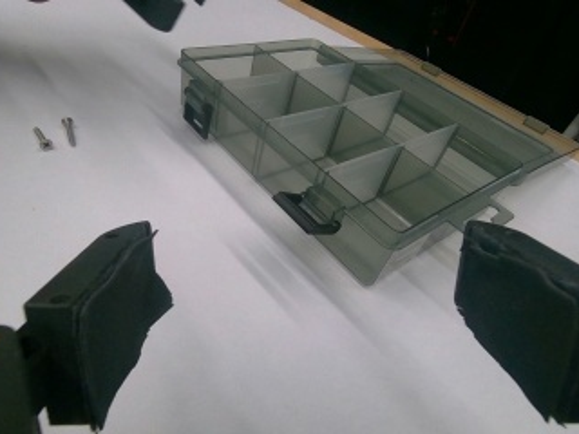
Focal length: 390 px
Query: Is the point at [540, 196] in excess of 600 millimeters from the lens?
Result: no
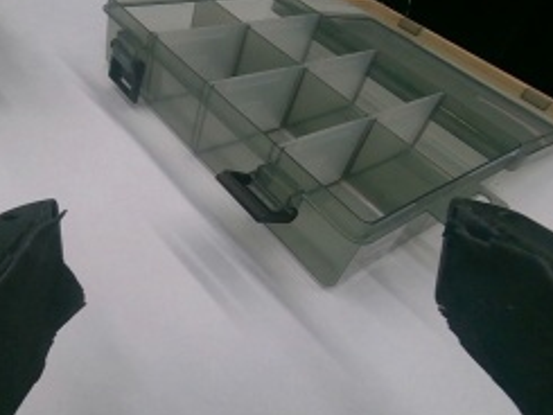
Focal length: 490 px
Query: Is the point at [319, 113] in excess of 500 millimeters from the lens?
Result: no
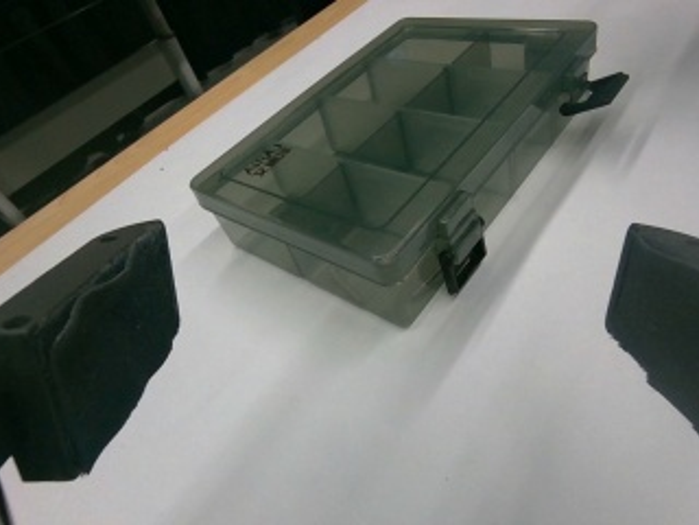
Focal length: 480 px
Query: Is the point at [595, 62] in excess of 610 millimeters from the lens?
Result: no
